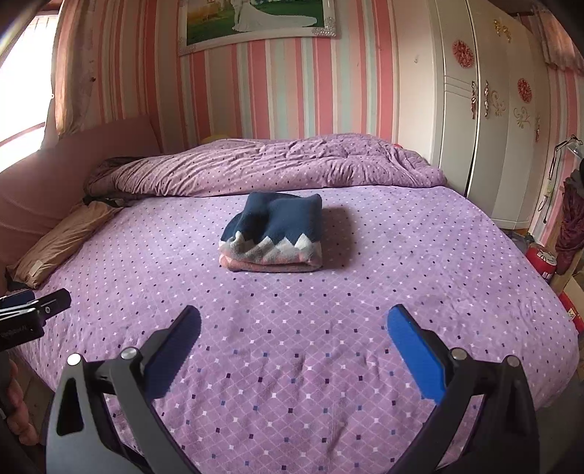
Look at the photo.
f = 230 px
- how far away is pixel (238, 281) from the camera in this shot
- About 51.4 centimetres
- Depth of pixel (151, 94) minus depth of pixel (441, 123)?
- About 42.7 centimetres
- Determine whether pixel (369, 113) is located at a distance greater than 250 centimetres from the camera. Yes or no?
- No
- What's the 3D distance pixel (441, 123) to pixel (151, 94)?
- About 237.1 centimetres
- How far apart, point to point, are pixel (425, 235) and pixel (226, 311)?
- About 60.8 centimetres
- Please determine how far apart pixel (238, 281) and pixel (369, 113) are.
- About 175.5 centimetres
